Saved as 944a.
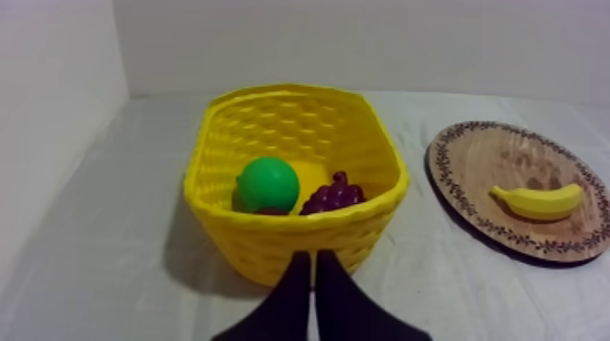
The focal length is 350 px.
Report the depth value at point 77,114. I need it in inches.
about 18.6 in
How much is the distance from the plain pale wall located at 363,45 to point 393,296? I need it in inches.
about 18.6 in
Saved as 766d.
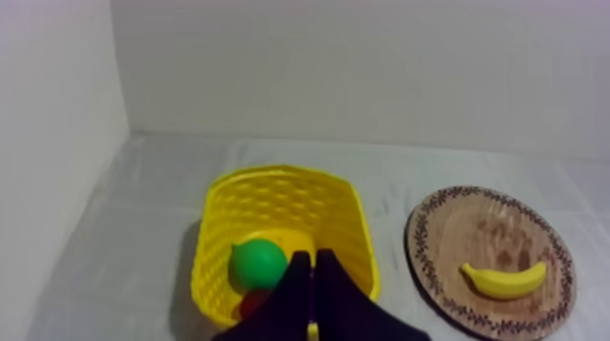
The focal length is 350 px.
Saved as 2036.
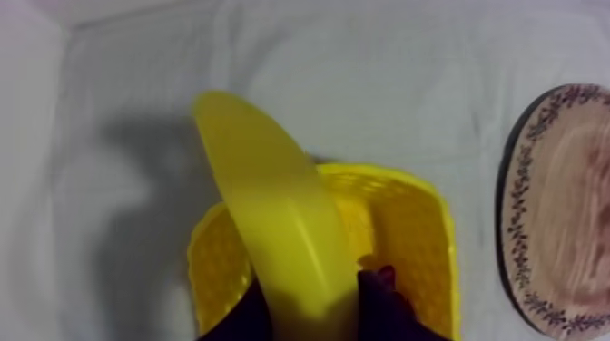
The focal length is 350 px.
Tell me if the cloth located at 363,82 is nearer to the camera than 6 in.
no
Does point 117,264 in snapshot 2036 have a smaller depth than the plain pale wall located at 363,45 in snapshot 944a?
yes
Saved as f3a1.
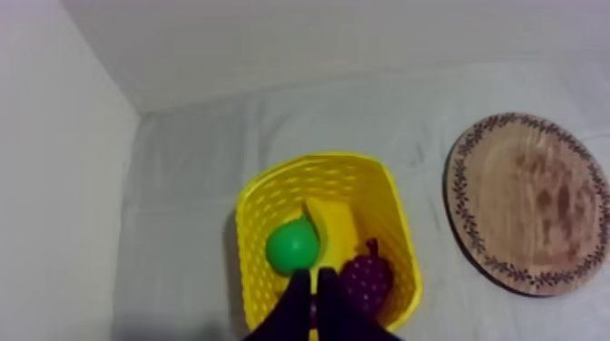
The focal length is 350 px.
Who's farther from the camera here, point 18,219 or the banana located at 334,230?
the banana located at 334,230
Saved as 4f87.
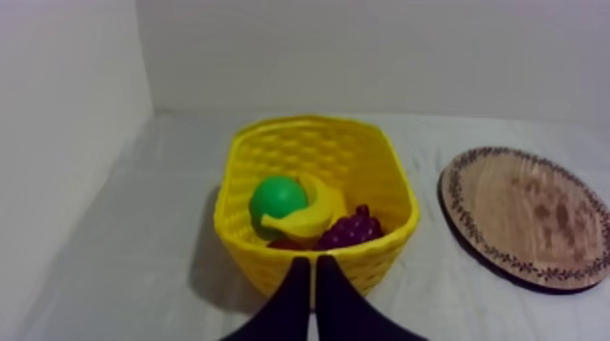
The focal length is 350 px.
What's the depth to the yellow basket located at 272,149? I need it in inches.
about 18.1 in
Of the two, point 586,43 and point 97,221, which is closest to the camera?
point 97,221
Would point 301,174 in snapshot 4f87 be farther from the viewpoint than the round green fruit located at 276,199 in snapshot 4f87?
yes
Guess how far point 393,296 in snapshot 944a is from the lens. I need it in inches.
about 12.5 in
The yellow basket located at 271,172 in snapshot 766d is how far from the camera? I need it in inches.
about 18.3 in
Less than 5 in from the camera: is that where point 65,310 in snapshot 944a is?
no
